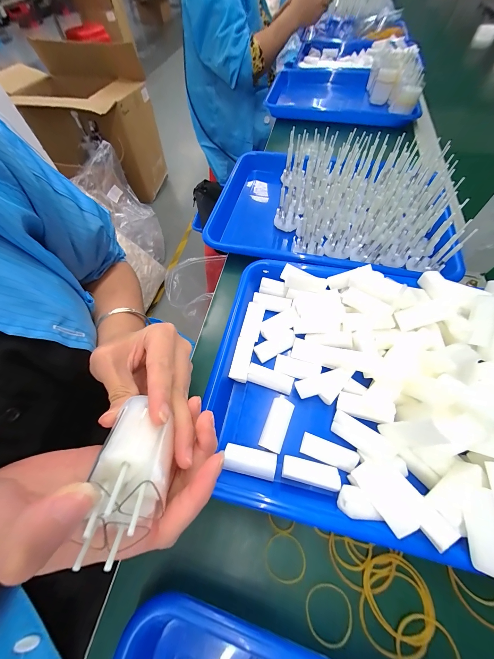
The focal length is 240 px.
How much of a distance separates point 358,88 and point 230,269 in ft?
2.176

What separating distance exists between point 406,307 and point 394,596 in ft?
0.754

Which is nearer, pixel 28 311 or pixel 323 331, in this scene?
pixel 28 311

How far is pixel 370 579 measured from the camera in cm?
18.2

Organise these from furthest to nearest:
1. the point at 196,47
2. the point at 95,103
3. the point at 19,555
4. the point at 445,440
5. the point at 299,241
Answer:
1. the point at 95,103
2. the point at 196,47
3. the point at 299,241
4. the point at 445,440
5. the point at 19,555

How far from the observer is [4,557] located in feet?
0.262

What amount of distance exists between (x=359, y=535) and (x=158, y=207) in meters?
2.317

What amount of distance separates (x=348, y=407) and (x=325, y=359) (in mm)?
48

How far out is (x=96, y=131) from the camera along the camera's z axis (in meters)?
1.248

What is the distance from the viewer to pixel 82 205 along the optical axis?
25.8cm

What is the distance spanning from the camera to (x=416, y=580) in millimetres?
180

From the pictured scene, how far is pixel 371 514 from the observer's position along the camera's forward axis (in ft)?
0.572

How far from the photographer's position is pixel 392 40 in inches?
27.48

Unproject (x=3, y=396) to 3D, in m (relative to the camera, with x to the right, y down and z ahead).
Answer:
(-0.152, 0.042, 0.152)

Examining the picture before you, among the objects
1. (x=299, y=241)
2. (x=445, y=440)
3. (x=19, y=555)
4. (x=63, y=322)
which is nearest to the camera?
(x=19, y=555)

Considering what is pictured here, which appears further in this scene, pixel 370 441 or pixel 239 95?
pixel 239 95

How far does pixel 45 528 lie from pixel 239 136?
3.711 feet

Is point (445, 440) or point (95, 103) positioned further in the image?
point (95, 103)

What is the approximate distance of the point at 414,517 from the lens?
0.166 meters

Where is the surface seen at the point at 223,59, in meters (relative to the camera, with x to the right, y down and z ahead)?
(-0.067, -0.767, 0.691)

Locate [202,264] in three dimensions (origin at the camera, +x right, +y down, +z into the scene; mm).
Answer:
(-170, -252, 939)

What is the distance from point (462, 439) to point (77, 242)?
0.386 m

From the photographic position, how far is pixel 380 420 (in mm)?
204
